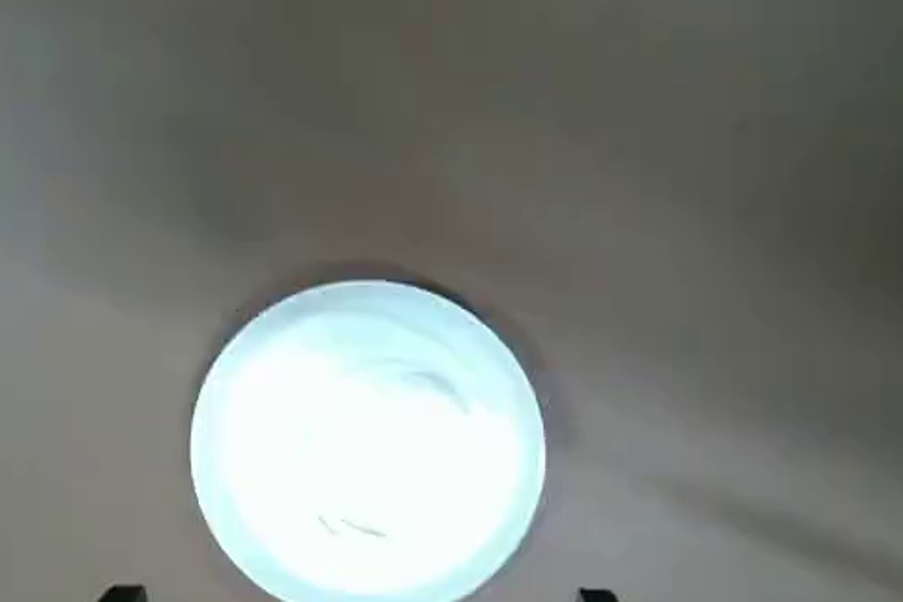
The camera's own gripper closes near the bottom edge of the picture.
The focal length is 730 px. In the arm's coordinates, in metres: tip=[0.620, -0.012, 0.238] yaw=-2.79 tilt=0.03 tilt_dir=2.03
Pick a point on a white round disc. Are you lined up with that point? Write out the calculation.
White round disc: pixel (370, 447)
Where the gripper would land: (394, 393)
Gap right in the image ≈ -0.013 m
Gap up in the image ≈ -0.030 m
Image right, in the arm's axes = (cos(yaw), sin(yaw)) = (cos(-2.79), sin(-2.79)) = (-0.939, -0.344)
Image up, in the arm's axes = (-sin(yaw), cos(yaw)) = (0.344, -0.939)
Move = gap right × image right + gap up × image up = -0.013 × (-0.939, -0.344) + (-0.030) × (0.344, -0.939) = (0.002, 0.033) m
New position = tip + move = (0.620, -0.012) + (0.002, 0.033) = (0.622, 0.021) m
Distance to move = √(0.002² + 0.033²) = 0.033 m
Lined up (within 0.02 m)? 0.033 ≥ 0.02, so no
